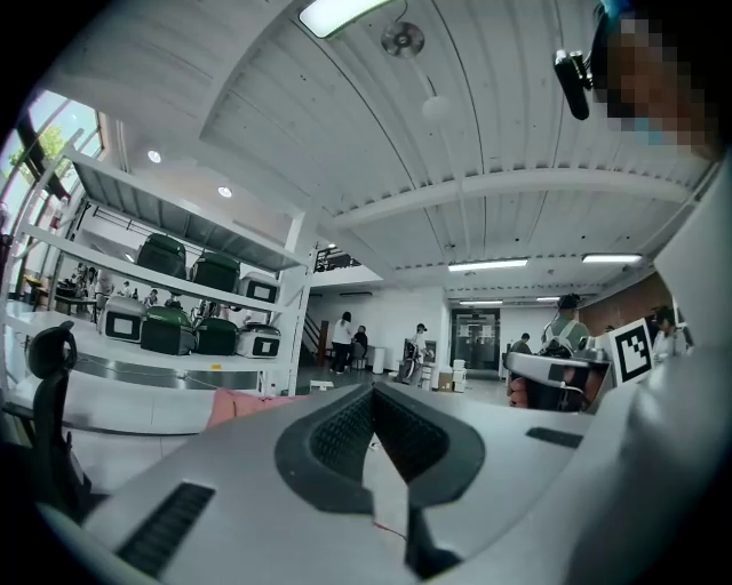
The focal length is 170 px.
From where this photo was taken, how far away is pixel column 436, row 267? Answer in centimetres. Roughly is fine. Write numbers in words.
three hundred forty-nine centimetres
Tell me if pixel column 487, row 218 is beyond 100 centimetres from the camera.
yes
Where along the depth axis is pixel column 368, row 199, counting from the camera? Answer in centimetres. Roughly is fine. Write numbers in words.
one hundred ninety-eight centimetres
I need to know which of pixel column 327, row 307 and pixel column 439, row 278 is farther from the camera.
pixel column 327, row 307
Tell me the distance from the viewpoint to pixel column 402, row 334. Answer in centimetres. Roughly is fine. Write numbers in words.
four hundred sixty-six centimetres
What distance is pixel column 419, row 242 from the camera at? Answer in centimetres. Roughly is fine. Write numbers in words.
two hundred seventy-eight centimetres
